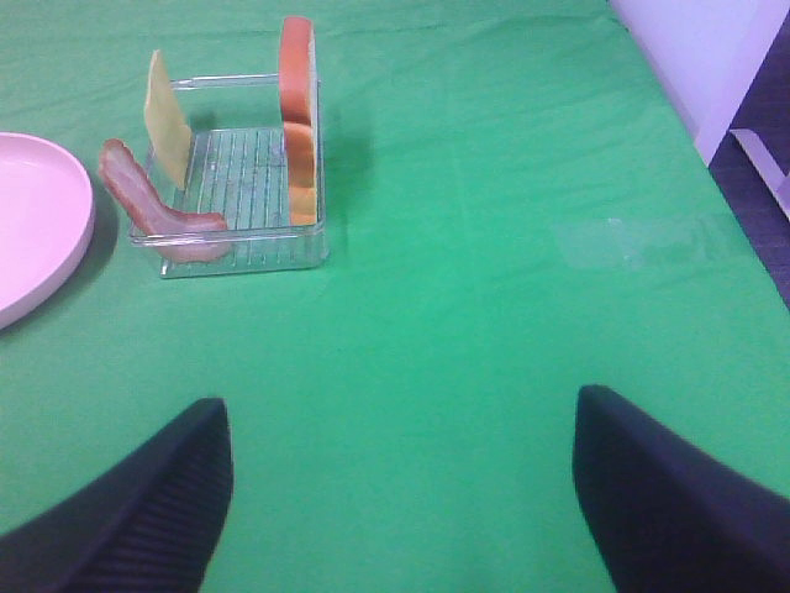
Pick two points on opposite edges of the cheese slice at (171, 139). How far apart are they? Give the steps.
Actual span ≈ 9.0 cm
Edges: (149, 70), (185, 179)
Apparent span = √((185 - 149)² + (179 - 70)²) = 115 px
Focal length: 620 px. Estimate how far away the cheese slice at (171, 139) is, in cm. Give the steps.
Distance = focal length · actual span / apparent span = 620 · 9.0 / 115 = 48.5 cm
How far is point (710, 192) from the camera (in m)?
0.52
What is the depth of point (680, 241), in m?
0.48
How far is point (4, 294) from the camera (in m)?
0.44
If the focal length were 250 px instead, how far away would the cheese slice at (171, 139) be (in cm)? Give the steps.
Distance = focal length · actual span / apparent span = 250 · 9.0 / 115 = 19.6 cm
